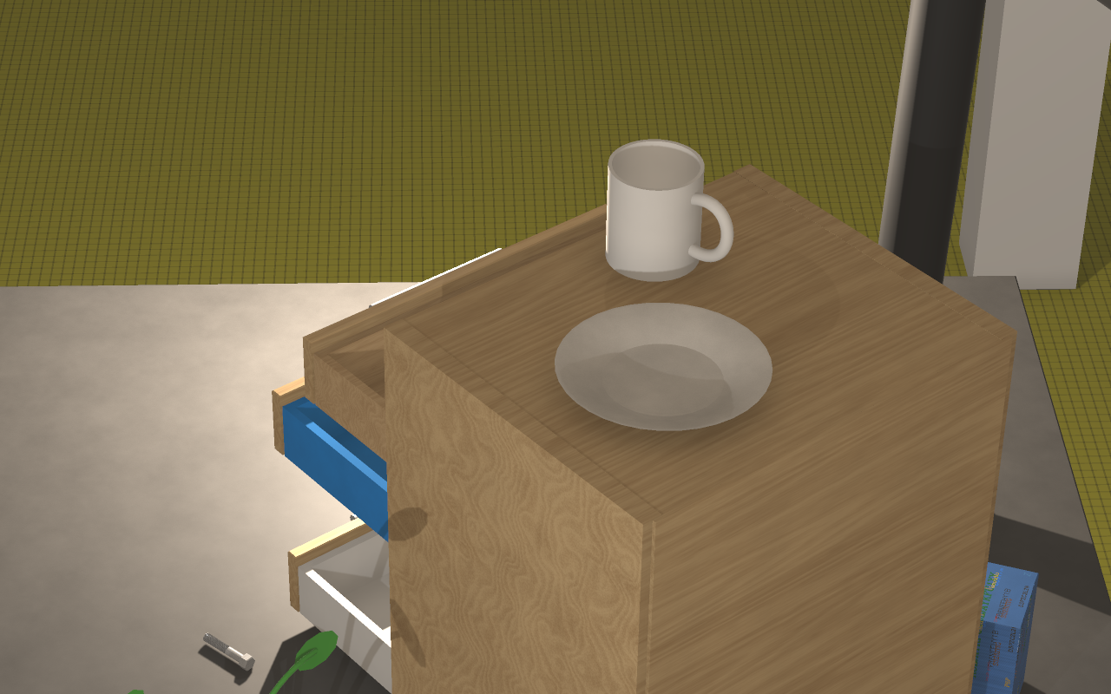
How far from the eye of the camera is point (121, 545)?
9.079 ft

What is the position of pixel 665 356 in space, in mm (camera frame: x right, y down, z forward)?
(83, 8, 2263)

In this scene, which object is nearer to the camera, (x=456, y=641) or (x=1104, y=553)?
(x=456, y=641)

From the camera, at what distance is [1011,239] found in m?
4.296

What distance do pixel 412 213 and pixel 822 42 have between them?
839 mm

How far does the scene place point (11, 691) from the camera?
2604 mm

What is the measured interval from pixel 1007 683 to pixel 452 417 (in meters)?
0.584

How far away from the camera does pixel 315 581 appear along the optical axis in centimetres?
262.0

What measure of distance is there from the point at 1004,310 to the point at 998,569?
1.912 ft

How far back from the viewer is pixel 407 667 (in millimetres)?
2475

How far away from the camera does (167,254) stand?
439.5 cm

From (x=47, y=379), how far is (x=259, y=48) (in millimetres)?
1980

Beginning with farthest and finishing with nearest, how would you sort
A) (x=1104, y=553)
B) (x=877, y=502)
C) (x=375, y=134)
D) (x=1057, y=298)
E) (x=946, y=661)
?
1. (x=375, y=134)
2. (x=1057, y=298)
3. (x=1104, y=553)
4. (x=946, y=661)
5. (x=877, y=502)

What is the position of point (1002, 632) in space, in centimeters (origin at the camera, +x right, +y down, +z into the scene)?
(37.3, 23.9, 251.0)

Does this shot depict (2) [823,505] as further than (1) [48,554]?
No

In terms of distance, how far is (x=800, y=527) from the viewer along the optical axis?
2.230 m

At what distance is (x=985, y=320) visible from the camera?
2.314m

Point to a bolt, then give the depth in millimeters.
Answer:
[230,651], 2636 millimeters

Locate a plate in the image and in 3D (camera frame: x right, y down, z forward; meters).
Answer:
(663,366), at (0.081, 0.015, 2.253)
